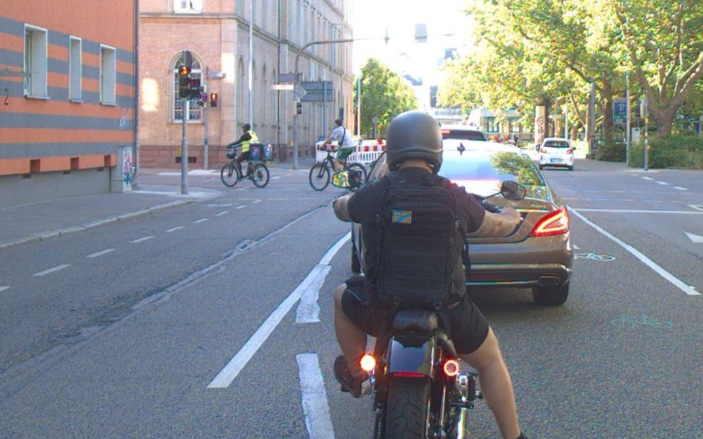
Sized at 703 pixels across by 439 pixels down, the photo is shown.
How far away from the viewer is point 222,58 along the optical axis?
1915 inches

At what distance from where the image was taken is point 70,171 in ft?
89.9

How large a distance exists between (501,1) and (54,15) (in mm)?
52103

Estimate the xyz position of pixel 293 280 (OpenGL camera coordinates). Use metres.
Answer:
(-0.61, -0.61, -12.79)

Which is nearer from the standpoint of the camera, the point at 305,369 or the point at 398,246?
the point at 398,246

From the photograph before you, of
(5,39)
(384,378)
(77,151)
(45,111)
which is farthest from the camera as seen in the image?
(77,151)

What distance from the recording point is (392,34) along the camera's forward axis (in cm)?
5198

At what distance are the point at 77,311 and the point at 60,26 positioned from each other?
15878 millimetres

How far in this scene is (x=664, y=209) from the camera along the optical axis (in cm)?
2454

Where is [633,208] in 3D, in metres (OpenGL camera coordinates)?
(5.93, 0.19, -24.50)

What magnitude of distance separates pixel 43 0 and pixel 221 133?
24.2 m

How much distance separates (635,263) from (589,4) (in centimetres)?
4645

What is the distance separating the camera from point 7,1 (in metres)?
22.8

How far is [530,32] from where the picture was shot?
71.0 metres

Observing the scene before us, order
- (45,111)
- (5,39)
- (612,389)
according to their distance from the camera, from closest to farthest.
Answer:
(612,389) < (5,39) < (45,111)

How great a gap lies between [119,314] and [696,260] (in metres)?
7.21

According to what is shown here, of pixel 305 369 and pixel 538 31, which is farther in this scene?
pixel 538 31

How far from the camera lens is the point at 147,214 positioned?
23954mm

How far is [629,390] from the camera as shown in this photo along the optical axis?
23.4 ft

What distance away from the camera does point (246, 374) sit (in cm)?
781

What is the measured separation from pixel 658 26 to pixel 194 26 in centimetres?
2083

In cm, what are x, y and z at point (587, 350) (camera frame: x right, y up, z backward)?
(170, -90, -843)

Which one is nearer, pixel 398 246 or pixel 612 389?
pixel 398 246
